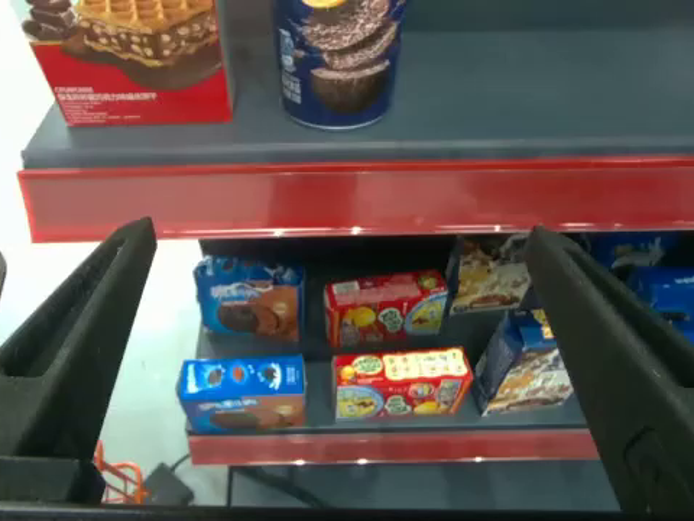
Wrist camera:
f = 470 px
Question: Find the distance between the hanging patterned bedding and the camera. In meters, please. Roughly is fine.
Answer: I don't see any hanging patterned bedding in this image.

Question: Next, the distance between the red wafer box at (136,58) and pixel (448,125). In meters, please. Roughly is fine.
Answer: About 0.17 meters.

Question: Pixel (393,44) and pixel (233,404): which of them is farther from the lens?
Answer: Pixel (233,404).

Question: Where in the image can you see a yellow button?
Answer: I can't answer that: there isn't a yellow button in the photo.

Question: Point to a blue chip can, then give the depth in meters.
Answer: (337,58), 0.24 meters

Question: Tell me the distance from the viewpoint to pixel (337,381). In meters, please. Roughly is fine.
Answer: About 0.53 meters.

